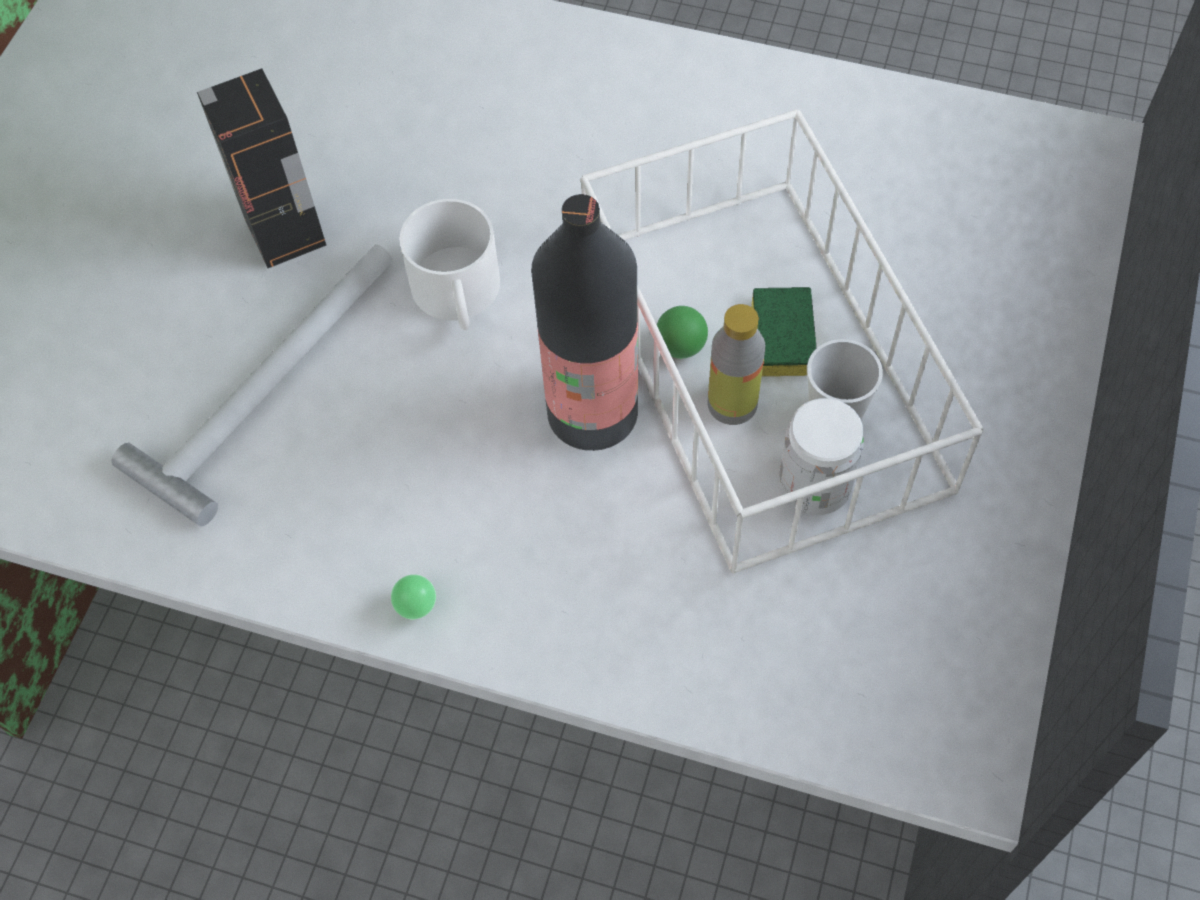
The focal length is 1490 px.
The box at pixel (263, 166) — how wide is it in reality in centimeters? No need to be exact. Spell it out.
seven centimetres
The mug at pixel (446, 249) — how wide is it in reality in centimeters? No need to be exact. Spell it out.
nine centimetres
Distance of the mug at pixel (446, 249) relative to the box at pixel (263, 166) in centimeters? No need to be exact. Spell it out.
twenty-one centimetres
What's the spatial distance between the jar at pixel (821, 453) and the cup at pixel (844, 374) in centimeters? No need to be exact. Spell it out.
fourteen centimetres
